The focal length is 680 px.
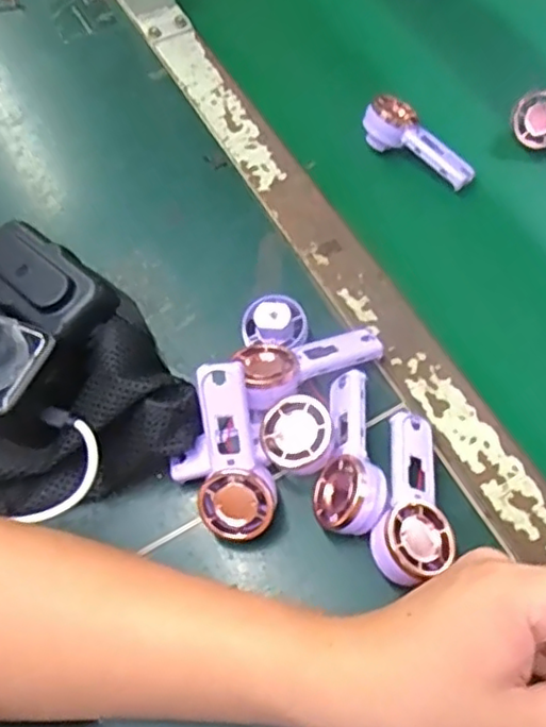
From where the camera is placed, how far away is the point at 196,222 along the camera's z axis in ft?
1.574

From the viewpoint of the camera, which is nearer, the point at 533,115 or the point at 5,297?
the point at 5,297

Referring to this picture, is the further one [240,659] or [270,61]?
[270,61]

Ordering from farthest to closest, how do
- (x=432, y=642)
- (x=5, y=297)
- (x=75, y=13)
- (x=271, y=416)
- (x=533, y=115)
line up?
(x=75, y=13) → (x=533, y=115) → (x=5, y=297) → (x=271, y=416) → (x=432, y=642)

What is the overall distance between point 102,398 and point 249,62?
441mm

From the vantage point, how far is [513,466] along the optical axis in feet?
1.267

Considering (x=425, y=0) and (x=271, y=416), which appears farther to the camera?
(x=425, y=0)

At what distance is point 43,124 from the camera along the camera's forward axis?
1.755 feet

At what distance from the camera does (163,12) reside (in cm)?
58.6

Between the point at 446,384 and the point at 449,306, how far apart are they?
0.289 feet

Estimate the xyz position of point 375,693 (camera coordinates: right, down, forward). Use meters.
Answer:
(0.042, 0.135, 0.280)

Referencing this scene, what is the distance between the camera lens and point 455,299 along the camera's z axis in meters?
0.481

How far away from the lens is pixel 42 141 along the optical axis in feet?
1.729

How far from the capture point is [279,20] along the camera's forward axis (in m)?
0.677

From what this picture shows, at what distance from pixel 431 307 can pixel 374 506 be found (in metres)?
0.185

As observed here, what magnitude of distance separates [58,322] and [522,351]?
300 millimetres

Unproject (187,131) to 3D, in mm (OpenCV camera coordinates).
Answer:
(-65, -178, 525)

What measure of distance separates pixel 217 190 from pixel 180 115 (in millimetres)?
87

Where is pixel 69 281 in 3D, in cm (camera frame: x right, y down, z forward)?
(-12.0, -4.9, 41.1)

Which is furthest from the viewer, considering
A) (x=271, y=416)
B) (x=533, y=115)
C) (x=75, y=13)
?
(x=75, y=13)

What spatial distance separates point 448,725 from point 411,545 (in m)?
0.088

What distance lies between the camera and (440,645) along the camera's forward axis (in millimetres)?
277

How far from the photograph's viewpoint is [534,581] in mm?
277
